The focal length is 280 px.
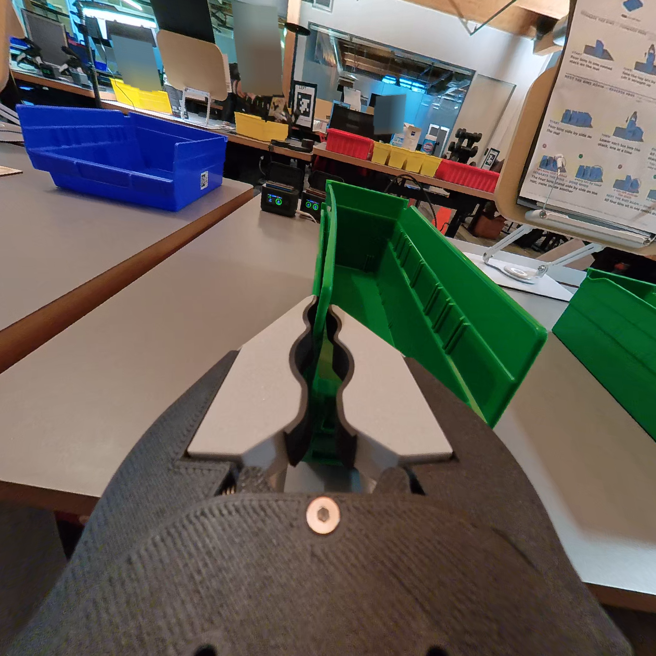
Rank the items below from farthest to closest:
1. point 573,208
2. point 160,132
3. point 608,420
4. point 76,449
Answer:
point 160,132 → point 573,208 → point 608,420 → point 76,449

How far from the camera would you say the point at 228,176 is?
1.867 meters

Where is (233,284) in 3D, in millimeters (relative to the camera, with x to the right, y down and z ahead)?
(-118, -54, 344)

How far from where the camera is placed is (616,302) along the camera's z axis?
0.341 meters

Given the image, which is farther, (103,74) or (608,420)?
(103,74)

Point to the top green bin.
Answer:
(419, 301)

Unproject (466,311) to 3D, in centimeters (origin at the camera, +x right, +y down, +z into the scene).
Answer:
(8.8, -1.0, 17.5)

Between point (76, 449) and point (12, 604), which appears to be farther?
point (12, 604)

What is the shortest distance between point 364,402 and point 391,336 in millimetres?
199

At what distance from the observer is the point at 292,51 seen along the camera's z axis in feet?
15.259

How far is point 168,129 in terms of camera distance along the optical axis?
615mm

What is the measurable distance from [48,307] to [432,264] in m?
0.332

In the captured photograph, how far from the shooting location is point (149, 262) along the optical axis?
0.356 metres

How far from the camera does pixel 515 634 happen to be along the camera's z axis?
38 mm

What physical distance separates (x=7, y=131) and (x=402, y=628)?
1047 mm

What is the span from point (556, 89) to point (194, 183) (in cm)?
62.3

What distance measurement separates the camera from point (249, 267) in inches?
15.20

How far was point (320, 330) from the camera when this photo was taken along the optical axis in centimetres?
12.5
